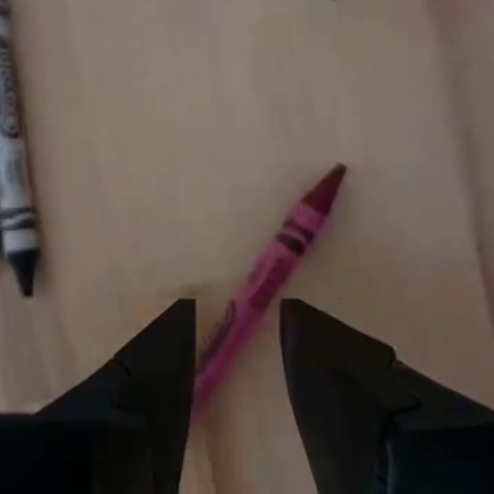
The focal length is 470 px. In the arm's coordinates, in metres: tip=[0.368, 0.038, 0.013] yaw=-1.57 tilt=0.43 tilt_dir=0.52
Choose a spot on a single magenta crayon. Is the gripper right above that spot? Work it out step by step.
Single magenta crayon: pixel (262, 277)
Going straight down, the gripper lands at: (253, 316)
Error right in the picture ≈ 0.003 m
Error up in the picture ≈ 0.010 m
Picture right, in the arm's axes = (cos(yaw), sin(yaw)) = (cos(-1.57), sin(-1.57)) = (0.001, -1.000)
Picture up, in the arm's axes = (-sin(yaw), cos(yaw)) = (1.000, 0.001)
Move = error right × picture right + error up × picture up = 0.003 × (0.001, -1.000) + 0.010 × (1.000, 0.001) = (0.010, -0.003) m
Goal = tip + move = (0.368, 0.038) + (0.010, -0.003) = (0.378, 0.035) m
Length of the move = √(0.010² + (-0.003)²) = 0.010 m
Lined up (within 0.02 m)? 0.010 < 0.02, so yes
